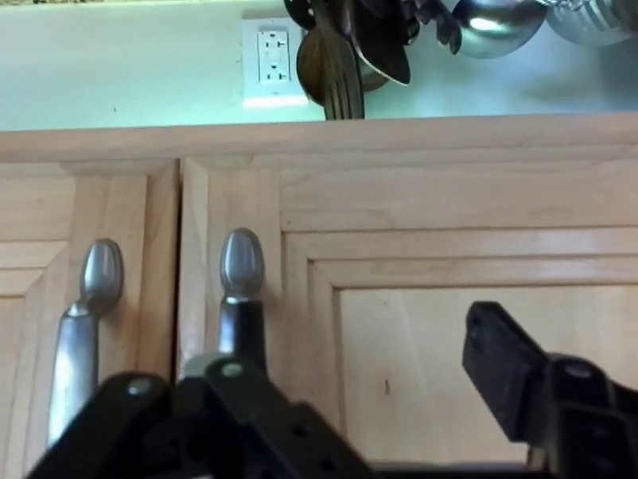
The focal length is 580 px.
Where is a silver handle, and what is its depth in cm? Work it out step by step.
Pixel: (75, 371)
Edge pixels: (58, 337), (98, 347)
Span in pixels = sqrt((98 - 58)^2 + (347 - 337)^2) = 41 px
Actual span ≈ 1.3 cm
Distance from the camera = focal length * actual span / span in pixels = 580 * 1.3 / 41 = 18.4 cm
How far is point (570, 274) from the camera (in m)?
0.218
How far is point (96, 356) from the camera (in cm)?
18.8
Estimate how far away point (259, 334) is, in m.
0.142
